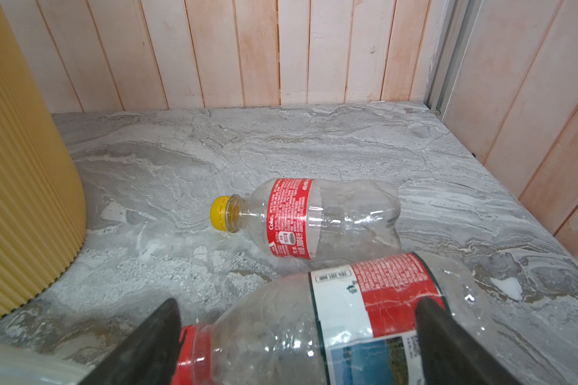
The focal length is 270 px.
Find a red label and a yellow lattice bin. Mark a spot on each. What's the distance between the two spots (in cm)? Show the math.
Red label: at (287, 206), depth ≈ 21.5 cm
Yellow lattice bin: at (5, 200), depth ≈ 17.7 cm
Offset across the image ≈ 18.2 cm
Depth offset = 21.5 - 17.7 = 3.8 cm
Distance = √(offset across the image² + depth offset²) = √(18.2² + 3.8²) = 18.6 cm
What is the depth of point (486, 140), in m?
0.412
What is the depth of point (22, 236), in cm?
19.1
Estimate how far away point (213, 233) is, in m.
0.261
